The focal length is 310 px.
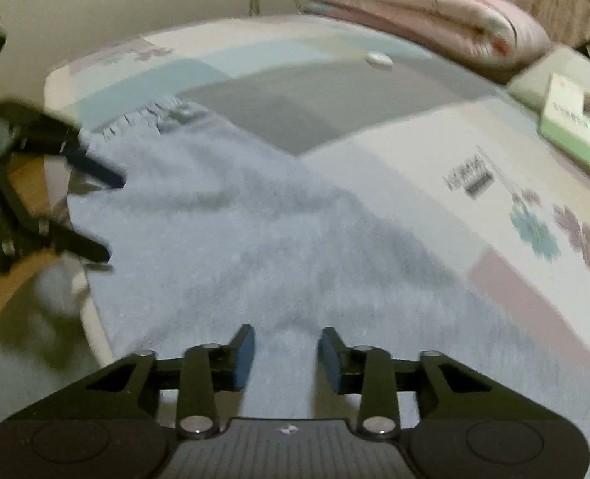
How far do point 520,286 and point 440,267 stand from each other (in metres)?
0.089

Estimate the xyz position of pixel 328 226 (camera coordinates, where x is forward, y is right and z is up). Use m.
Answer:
(0.213, 0.023, 0.009)

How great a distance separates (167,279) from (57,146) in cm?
13.9

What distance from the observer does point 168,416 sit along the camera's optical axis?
0.115m

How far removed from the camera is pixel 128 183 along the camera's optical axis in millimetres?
232

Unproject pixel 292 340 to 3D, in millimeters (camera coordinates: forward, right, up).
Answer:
(159, -1, -54)

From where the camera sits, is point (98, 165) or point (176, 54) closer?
point (98, 165)

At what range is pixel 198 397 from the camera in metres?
0.064

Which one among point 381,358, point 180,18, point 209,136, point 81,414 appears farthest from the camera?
point 180,18

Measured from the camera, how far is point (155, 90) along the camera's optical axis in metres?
0.390

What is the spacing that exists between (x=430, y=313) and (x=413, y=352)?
0.029 meters

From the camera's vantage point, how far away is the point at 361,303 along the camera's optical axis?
176 mm

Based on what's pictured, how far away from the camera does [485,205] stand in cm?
26.7

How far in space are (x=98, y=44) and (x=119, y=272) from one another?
150.5 centimetres

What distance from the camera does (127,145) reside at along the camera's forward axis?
26.0 cm

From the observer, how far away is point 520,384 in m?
0.139

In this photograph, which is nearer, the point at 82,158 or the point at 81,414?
the point at 81,414
